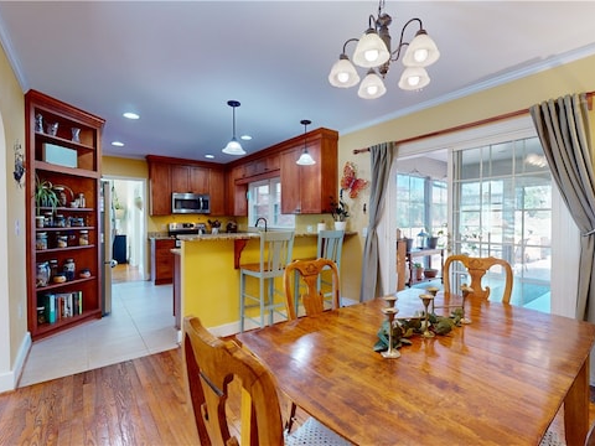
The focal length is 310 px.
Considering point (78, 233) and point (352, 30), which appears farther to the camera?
point (78, 233)

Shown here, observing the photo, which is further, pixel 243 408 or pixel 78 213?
pixel 78 213

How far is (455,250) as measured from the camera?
3.05 m

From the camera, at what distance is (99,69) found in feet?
8.92

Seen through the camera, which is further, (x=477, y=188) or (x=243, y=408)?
(x=477, y=188)

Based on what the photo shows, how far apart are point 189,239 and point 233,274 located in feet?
2.11

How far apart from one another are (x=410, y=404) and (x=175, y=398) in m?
1.97

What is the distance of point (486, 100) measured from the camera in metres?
2.69

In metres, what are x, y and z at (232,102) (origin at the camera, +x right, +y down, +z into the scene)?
(-0.66, -1.26, 3.29)

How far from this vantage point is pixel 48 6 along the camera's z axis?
196 centimetres

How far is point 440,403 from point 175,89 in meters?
3.21

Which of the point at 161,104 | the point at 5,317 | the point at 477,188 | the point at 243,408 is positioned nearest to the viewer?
the point at 243,408

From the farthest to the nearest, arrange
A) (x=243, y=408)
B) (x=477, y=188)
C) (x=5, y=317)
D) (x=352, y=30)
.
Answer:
1. (x=477, y=188)
2. (x=5, y=317)
3. (x=352, y=30)
4. (x=243, y=408)

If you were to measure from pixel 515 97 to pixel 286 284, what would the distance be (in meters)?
2.48

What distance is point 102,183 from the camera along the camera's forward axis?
4.23 meters

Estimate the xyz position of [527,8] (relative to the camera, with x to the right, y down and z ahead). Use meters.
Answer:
(1.35, -1.26, 1.73)

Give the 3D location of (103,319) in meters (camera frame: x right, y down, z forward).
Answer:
(-2.35, 1.18, 4.01)

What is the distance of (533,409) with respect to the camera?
77 centimetres

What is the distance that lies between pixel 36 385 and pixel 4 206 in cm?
133

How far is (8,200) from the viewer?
2.44m

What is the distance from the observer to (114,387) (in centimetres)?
242

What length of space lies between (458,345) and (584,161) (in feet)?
6.11

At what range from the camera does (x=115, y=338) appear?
3359mm
